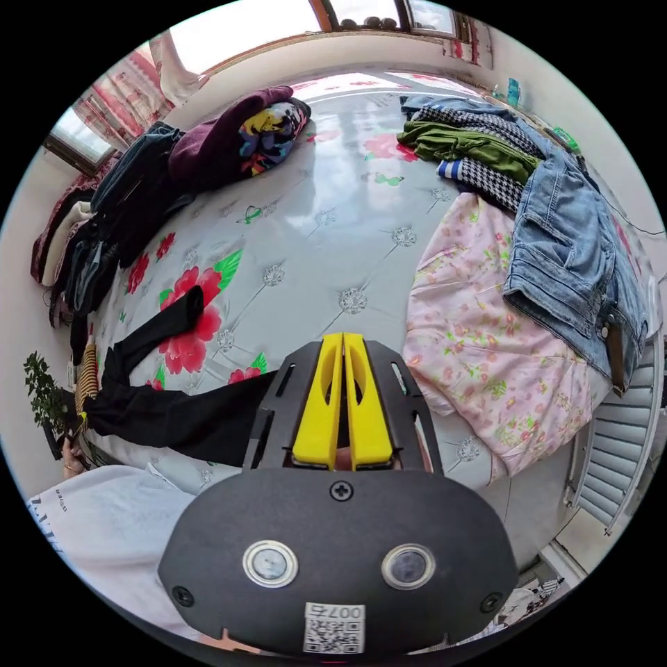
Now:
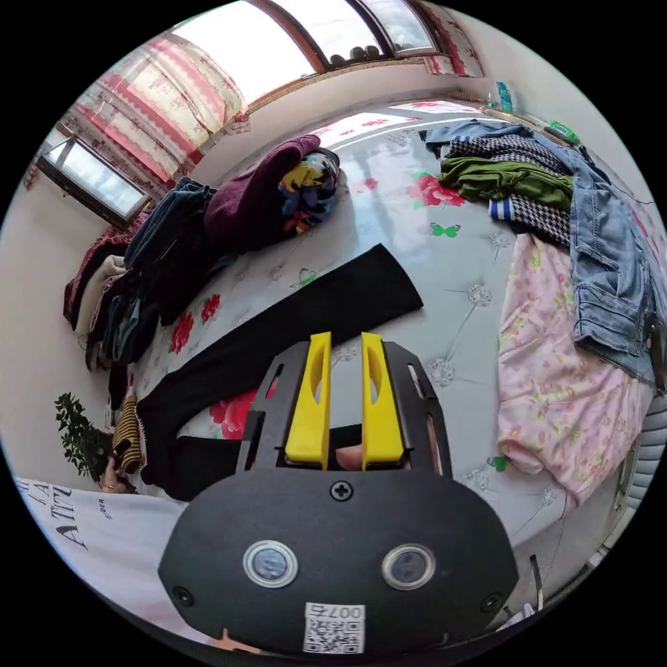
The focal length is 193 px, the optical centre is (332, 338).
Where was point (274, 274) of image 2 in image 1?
[225, 211]
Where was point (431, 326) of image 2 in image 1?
[351, 259]
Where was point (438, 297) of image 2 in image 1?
[364, 234]
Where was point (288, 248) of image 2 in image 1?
[242, 188]
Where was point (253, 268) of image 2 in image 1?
[208, 206]
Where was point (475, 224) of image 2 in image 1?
[420, 178]
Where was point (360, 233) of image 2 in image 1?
[308, 176]
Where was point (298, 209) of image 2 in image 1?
[256, 152]
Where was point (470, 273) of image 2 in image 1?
[401, 218]
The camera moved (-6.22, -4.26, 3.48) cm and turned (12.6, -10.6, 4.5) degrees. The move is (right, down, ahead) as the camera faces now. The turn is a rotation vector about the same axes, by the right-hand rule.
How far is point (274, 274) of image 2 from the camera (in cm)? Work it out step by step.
Match in image 1: (225, 211)
Lens distortion: too large to triangulate
Depth ≈ 40.6 cm
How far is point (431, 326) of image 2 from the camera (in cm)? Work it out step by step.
Match in image 1: (351, 259)
Lens distortion: too large to triangulate
Depth ≈ 24.1 cm
